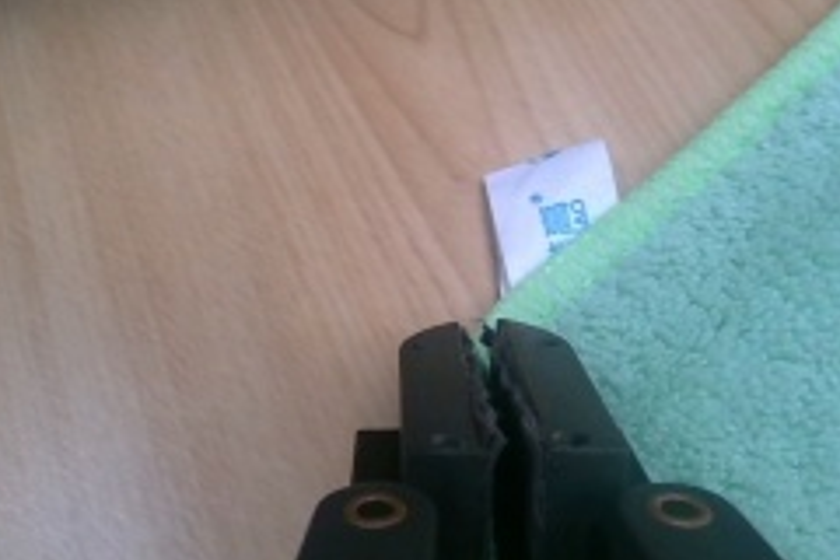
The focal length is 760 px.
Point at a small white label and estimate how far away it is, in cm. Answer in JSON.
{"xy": [554, 194], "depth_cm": 12.8}
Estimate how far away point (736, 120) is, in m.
0.13
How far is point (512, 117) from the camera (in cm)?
13.5
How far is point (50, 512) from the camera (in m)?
0.12
